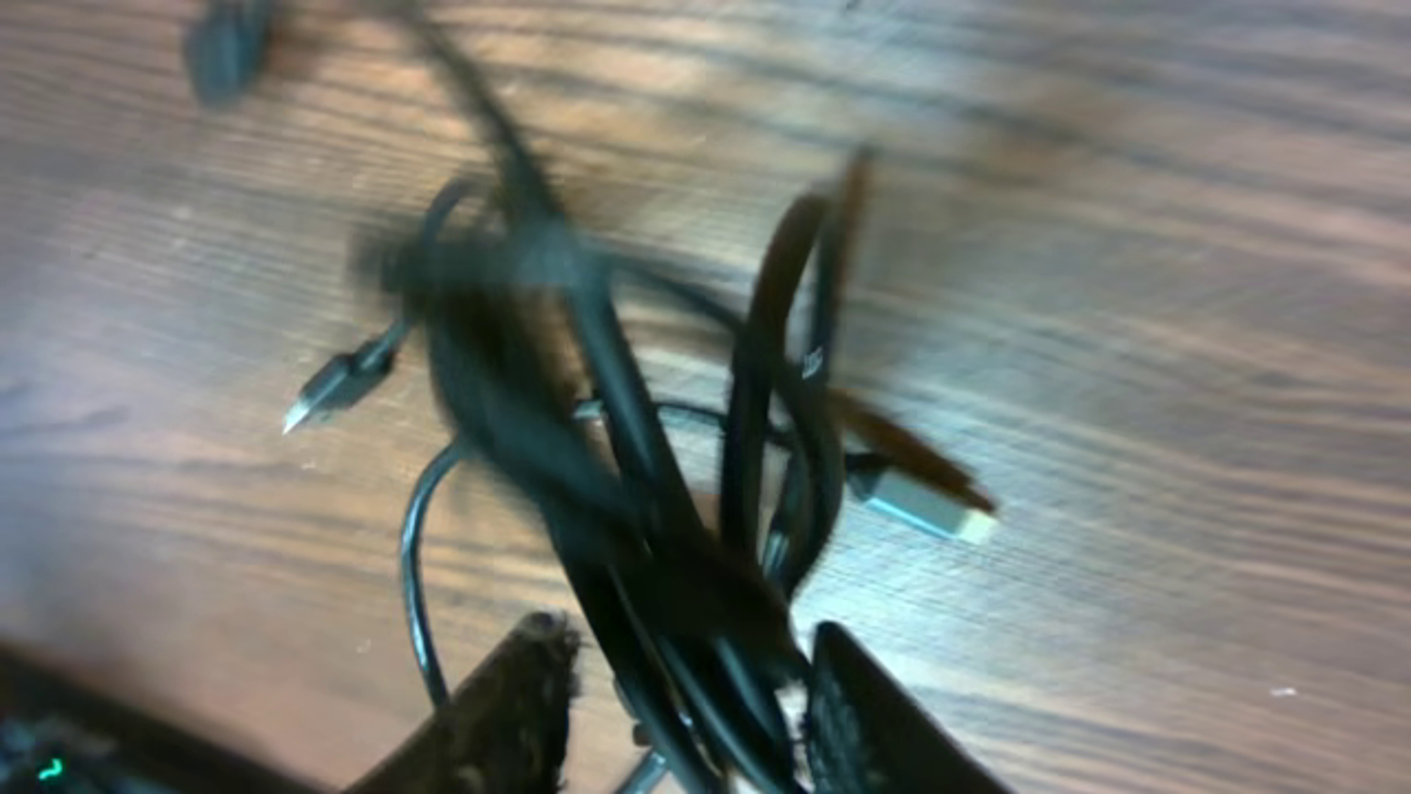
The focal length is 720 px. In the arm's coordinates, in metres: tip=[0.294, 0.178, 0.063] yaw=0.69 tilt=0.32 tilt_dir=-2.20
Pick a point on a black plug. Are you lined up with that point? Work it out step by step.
Black plug: pixel (356, 371)
Where the gripper would land: (797, 419)
Error right in the image ≈ -0.125 m
Error up in the image ≈ -0.015 m (measured in the arm's xy plane; from this camera angle, the point appears above the landing spot)
Image right, in the arm's axes = (cos(yaw), sin(yaw)) = (cos(0.69), sin(0.69)) = (0.771, 0.637)
Image up, in the arm's axes = (-sin(yaw), cos(yaw)) = (-0.637, 0.771)
Move = error right · image right + error up · image up = -0.125 · (0.771, 0.637) + (-0.015) · (-0.637, 0.771) = (-0.087, -0.091) m
New position = tip + move = (0.294, 0.178) + (-0.087, -0.091) = (0.207, 0.087) m
Distance to move = √((-0.087)² + (-0.091)²) = 0.126 m
Lined up (within 0.02 m)? 0.126 ≥ 0.02, so no
